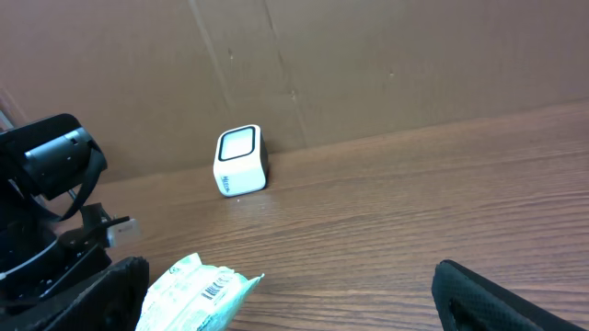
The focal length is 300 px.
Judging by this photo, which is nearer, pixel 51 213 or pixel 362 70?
pixel 51 213

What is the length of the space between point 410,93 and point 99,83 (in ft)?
2.261

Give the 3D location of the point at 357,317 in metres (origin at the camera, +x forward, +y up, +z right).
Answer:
(0.272, -0.141, 0.060)

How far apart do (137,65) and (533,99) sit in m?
0.778

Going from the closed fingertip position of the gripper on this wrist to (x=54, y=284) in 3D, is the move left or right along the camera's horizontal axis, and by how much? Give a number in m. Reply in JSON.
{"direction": "left", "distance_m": 0.204}

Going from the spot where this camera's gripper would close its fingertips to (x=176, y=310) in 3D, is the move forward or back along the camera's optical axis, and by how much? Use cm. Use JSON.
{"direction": "forward", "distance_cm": 10.5}

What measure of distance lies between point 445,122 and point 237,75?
0.419 metres

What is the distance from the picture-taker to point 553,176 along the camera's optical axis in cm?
35.9

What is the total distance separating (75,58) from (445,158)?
0.801 metres

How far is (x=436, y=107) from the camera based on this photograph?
55.5 cm

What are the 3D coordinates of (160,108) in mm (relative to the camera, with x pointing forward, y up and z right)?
(692, 131, -305)

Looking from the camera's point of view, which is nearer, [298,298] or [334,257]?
[298,298]

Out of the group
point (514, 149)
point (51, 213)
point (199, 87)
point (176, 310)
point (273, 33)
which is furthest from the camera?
point (199, 87)

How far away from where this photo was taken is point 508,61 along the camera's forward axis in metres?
0.495

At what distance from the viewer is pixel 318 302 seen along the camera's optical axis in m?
0.297

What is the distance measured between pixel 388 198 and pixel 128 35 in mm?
610

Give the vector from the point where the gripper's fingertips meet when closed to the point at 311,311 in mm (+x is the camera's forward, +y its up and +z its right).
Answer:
(196, -109, 19)

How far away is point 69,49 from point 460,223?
83.7 centimetres

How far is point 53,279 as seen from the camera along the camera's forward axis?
262mm

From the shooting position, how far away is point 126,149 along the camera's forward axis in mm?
777

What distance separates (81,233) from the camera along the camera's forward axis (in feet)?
1.054

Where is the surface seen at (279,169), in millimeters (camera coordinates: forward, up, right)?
(592, -11, -25)

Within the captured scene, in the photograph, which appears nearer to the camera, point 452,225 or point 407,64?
point 452,225

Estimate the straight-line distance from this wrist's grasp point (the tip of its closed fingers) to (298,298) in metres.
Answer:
0.238

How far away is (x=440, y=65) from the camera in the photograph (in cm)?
52.1

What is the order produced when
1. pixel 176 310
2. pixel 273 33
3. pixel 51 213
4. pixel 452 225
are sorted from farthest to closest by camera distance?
pixel 273 33 → pixel 452 225 → pixel 51 213 → pixel 176 310

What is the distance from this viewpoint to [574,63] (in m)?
0.478
